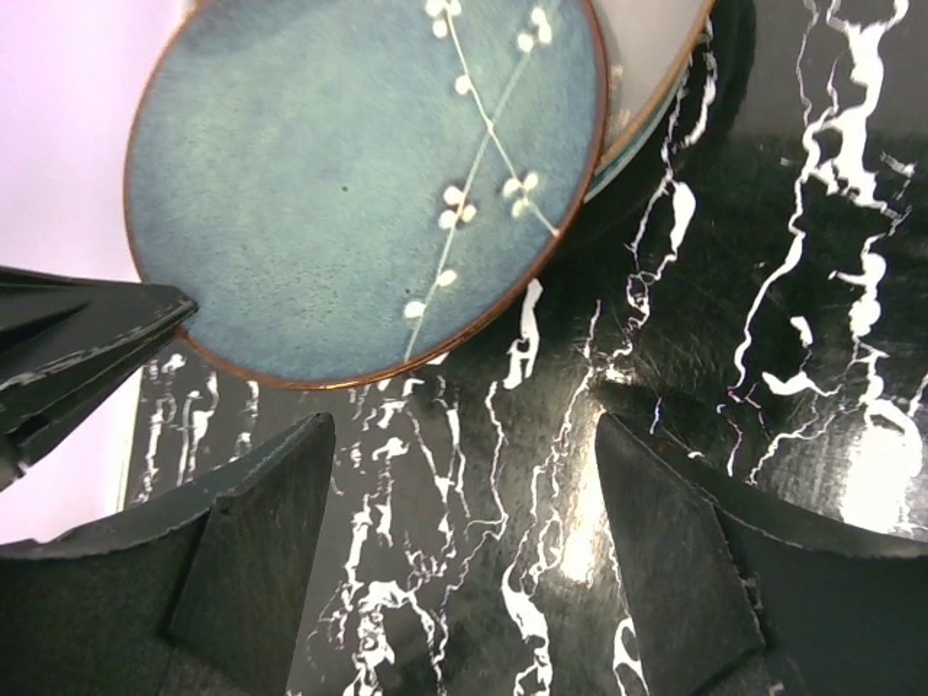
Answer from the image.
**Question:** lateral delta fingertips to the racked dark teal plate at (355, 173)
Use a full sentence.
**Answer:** Compared with the fingertips, the racked dark teal plate sits off to the side by 0.046 metres left.

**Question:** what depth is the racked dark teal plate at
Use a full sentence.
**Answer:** The camera's distance to the racked dark teal plate comes out to 0.242 metres.

